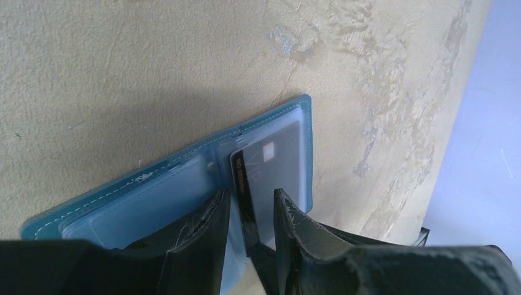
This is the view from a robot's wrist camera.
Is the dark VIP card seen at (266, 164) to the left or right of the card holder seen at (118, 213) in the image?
Right.
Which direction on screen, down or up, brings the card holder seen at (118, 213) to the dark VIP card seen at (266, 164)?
Up.
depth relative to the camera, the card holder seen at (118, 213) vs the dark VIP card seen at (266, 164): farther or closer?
Closer.
